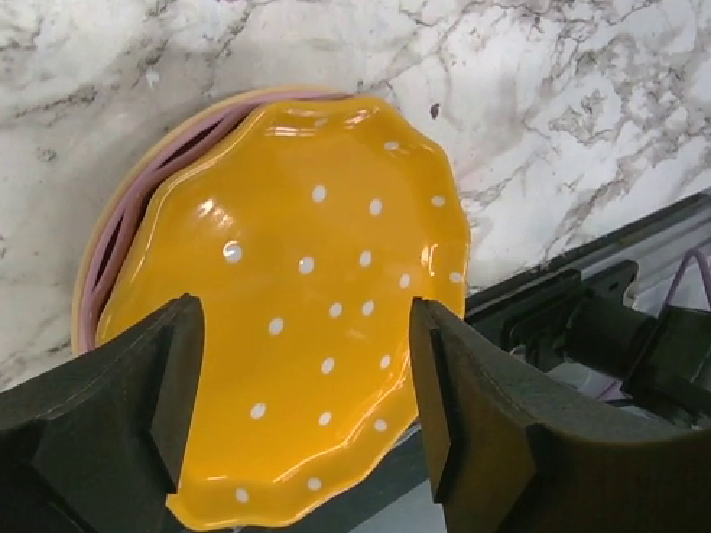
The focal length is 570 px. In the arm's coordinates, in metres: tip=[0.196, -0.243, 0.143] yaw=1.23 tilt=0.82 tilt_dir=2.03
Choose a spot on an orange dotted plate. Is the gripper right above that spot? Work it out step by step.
Orange dotted plate: at (305, 230)
Going straight down, the gripper lands at: (187, 239)
Gap right in the picture ≈ 0.056 m
Gap up in the picture ≈ -0.008 m
Picture right, in the arm's axes = (cos(yaw), sin(yaw)) = (cos(1.23), sin(1.23)) = (0.334, 0.942)
Picture up, in the arm's axes = (-sin(yaw), cos(yaw)) = (-0.942, 0.334)
Move = gap right × picture right + gap up × picture up = 0.056 × (0.334, 0.942) + (-0.008) × (-0.942, 0.334) = (0.026, 0.050) m
Target = tip + move = (0.196, -0.243) + (0.026, 0.050) = (0.222, -0.193) m
Length of the move = √(0.026² + 0.050²) = 0.056 m
Lined up (within 0.02 m)? 0.056 ≥ 0.02, so no
